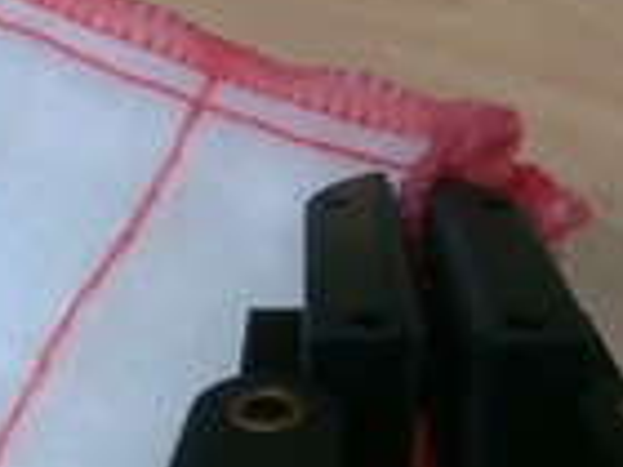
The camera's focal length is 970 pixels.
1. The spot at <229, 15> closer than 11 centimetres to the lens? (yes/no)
no
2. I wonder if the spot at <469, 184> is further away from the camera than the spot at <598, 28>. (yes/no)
no
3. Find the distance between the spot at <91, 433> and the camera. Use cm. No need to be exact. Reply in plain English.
The scene depth at the spot at <91, 433> is 12 centimetres.
